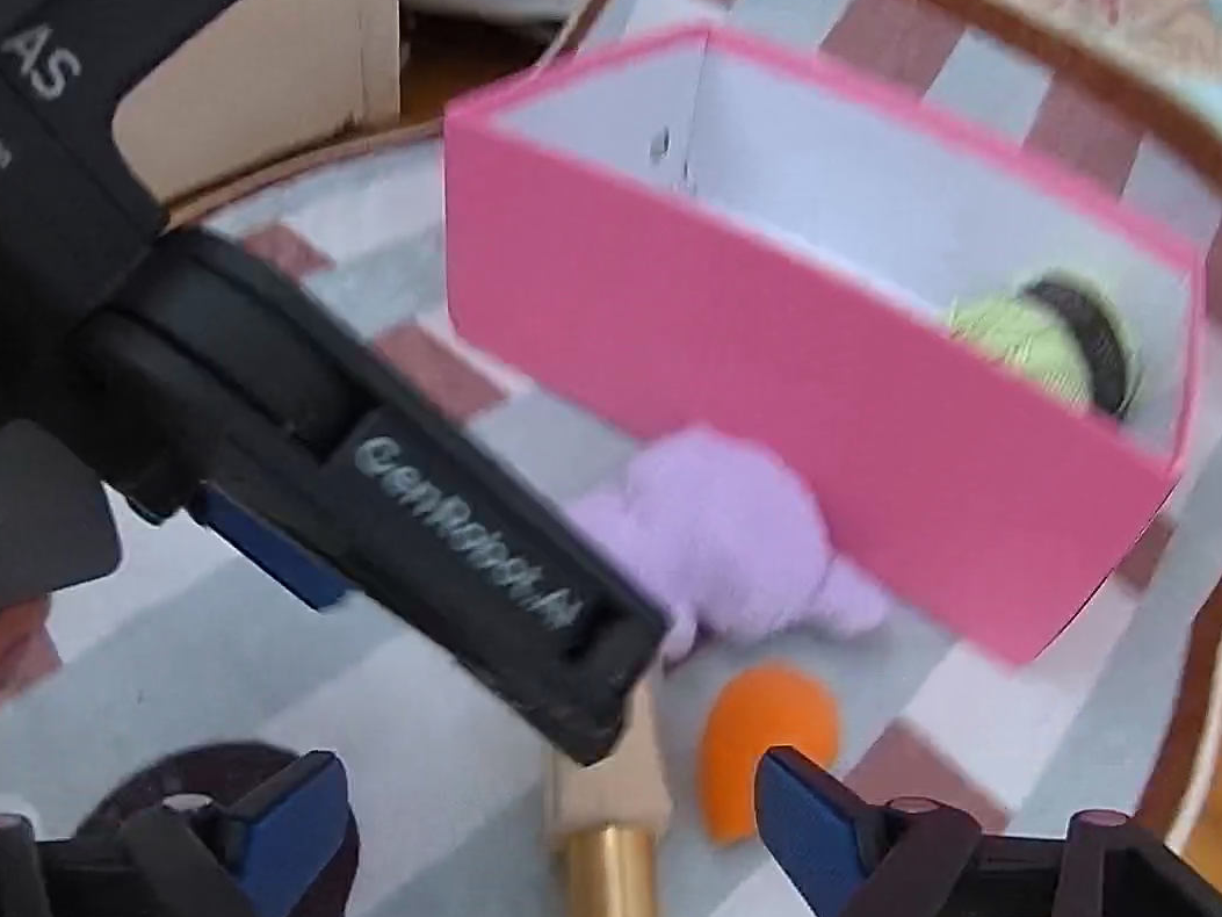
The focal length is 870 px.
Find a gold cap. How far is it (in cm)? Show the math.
Position in the image: (607, 861)
Endpoints: (569, 914), (658, 908)
Size in pixels = sqrt((658 - 569)**2 + (914 - 908)**2) = 89 px
Real size ~ 2.3 cm
Distance = focal length * real size / size in pixels = 870 * 2.3 / 89 = 22.5 cm
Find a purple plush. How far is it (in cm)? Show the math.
Position in the image: (705, 520)
Endpoints: (644, 449), (778, 632)
Size in pixels = sqrt((778 - 644)**2 + (632 - 449)**2) = 227 px
Real size ~ 7.9 cm
Distance = focal length * real size / size in pixels = 870 * 7.9 / 227 = 30.3 cm
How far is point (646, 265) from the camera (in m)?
0.285
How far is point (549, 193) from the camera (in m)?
0.290
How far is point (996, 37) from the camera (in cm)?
38.8
